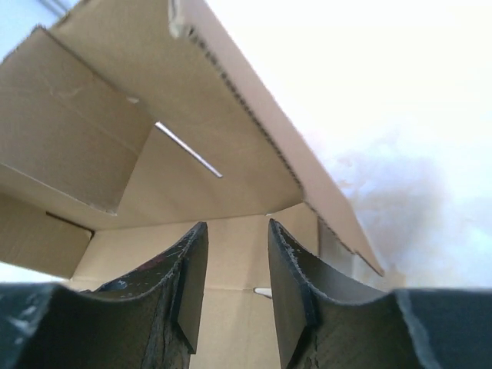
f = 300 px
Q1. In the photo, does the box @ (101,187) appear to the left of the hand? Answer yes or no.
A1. yes

